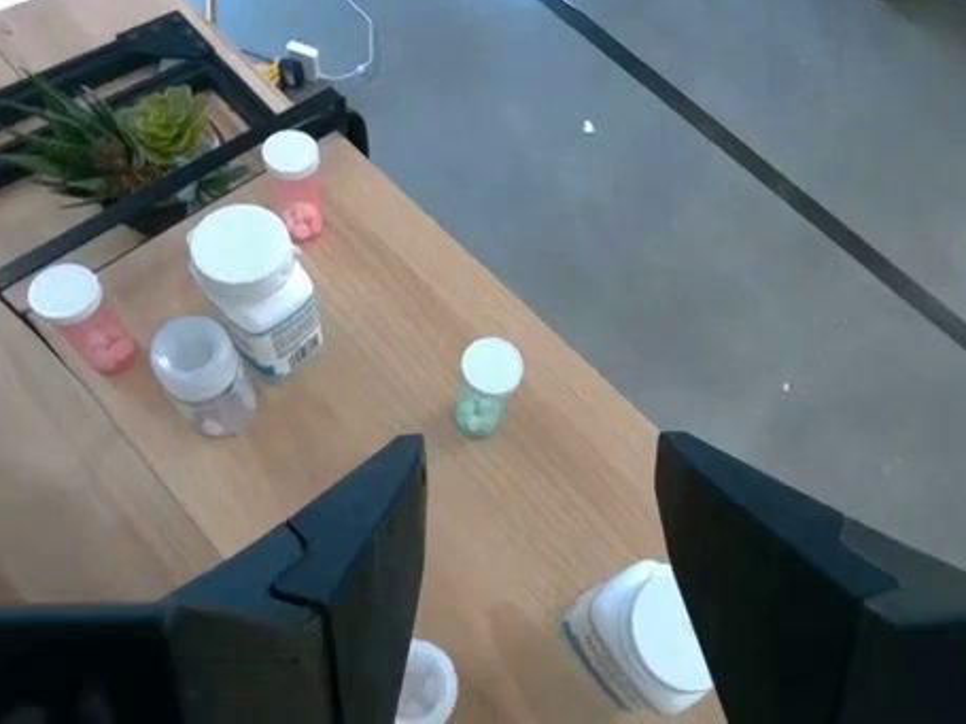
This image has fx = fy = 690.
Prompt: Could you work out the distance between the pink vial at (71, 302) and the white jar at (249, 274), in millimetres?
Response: 78 mm.

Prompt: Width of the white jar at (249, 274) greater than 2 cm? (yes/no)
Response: Yes.

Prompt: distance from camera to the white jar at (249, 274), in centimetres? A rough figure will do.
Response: 27 cm.

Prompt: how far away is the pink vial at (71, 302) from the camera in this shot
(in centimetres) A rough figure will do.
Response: 28 cm.

